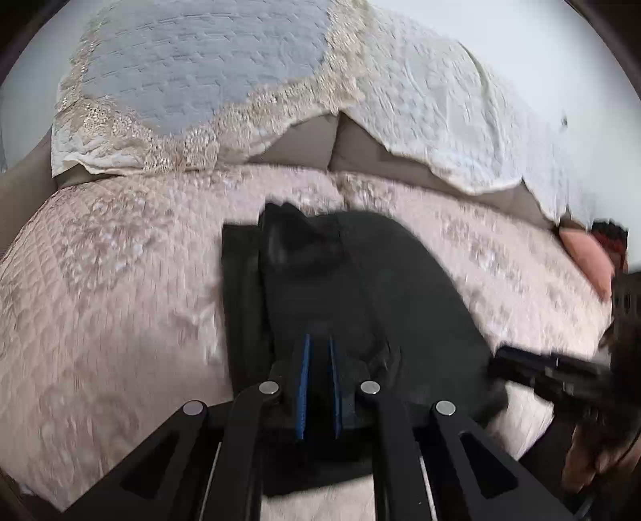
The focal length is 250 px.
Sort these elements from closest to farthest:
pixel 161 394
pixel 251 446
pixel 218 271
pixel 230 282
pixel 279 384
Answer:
pixel 251 446 < pixel 279 384 < pixel 161 394 < pixel 230 282 < pixel 218 271

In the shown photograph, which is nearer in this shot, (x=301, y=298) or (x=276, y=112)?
(x=301, y=298)

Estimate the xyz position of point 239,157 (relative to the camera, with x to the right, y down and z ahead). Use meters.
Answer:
(-0.158, -0.234, 0.442)

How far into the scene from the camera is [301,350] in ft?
0.329

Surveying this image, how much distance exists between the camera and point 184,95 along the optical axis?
0.331 meters

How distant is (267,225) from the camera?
22.3cm

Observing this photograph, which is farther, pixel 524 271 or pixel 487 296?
pixel 524 271

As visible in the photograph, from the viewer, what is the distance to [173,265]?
0.229 metres

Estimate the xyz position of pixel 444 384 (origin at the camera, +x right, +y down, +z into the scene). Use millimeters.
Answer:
(86, 75, 140)

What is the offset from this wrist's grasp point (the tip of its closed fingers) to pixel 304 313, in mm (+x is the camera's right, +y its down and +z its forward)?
(-9, -8, 36)

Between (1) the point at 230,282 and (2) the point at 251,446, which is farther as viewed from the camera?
(1) the point at 230,282

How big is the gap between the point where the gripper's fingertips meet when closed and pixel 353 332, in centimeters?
3.7

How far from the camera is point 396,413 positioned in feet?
0.200

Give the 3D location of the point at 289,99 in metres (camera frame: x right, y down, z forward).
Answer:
(-0.056, -0.347, 0.401)

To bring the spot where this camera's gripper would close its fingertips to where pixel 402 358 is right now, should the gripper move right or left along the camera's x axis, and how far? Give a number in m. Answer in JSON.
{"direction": "right", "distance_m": 0.057}

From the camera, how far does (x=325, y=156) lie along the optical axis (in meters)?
0.542

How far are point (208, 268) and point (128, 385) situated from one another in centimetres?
14.3

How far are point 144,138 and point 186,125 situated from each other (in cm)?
9.3

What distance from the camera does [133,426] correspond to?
0.109 meters

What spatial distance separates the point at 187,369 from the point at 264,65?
20.52 inches

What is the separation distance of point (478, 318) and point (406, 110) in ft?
1.618

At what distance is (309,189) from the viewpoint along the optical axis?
1.453 ft

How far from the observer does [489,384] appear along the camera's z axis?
0.457 feet

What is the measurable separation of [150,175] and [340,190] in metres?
0.403

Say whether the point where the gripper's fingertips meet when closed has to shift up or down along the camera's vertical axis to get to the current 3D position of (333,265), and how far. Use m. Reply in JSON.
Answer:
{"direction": "up", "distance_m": 0.042}

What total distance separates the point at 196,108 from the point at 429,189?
59.4 cm

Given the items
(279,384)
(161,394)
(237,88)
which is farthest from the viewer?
(237,88)
